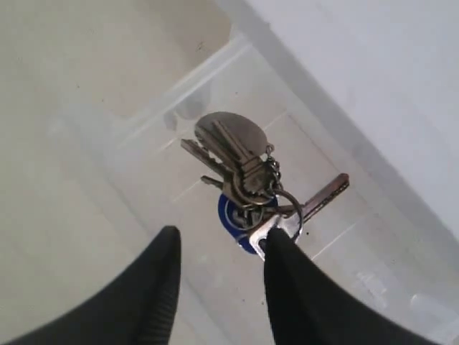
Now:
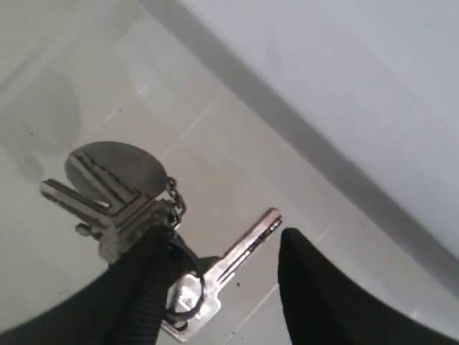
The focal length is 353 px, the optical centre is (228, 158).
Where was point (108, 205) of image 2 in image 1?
moved
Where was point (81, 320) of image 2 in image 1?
on the gripper
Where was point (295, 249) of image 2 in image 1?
on the gripper
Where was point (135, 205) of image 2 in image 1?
moved
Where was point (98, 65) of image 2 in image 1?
[143, 91]
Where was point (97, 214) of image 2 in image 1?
moved
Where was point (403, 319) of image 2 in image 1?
on the gripper
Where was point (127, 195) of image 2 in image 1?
moved
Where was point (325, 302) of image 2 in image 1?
on the gripper
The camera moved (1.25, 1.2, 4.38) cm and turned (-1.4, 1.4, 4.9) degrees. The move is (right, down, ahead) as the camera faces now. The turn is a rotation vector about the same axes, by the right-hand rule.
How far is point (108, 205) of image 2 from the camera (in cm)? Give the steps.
Same point in image 1: it moved, so can't triangulate
Estimated depth ≈ 14.0 cm
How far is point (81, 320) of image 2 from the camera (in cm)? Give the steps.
Same point in image 1: it moves with the camera, so can't triangulate
Estimated depth ≈ 6.5 cm
